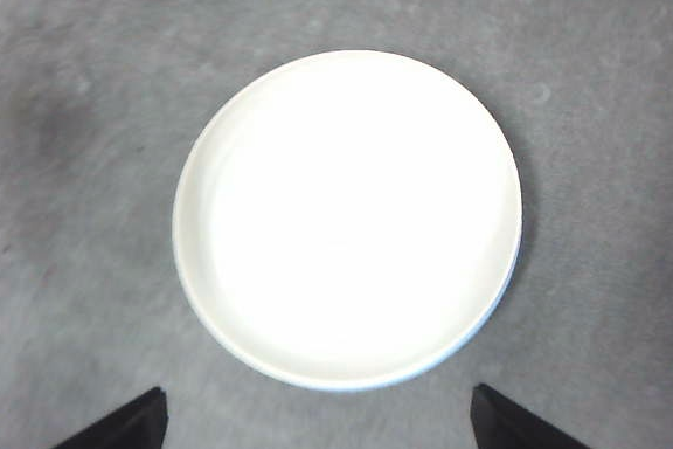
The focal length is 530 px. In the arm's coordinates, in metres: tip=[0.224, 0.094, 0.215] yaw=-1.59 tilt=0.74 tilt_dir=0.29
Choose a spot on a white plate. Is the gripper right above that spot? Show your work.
White plate: pixel (347, 220)
Where the gripper would land: (406, 434)
Gap right in the picture ≈ -0.030 m
Gap up in the picture ≈ 0.129 m
Picture right, in the arm's axes = (cos(yaw), sin(yaw)) = (cos(-1.59), sin(-1.59)) = (-0.019, -1.000)
Picture up, in the arm's axes = (-sin(yaw), cos(yaw)) = (1.000, -0.019)
Move = gap right × picture right + gap up × picture up = -0.030 × (-0.019, -1.000) + 0.129 × (1.000, -0.019) = (0.130, 0.028) m
New position = tip + move = (0.224, 0.094) + (0.130, 0.028) = (0.354, 0.122) m
Distance to move = √(0.130² + 0.028²) = 0.133 m
Lined up (within 0.02 m)? 0.133 ≥ 0.02, so no
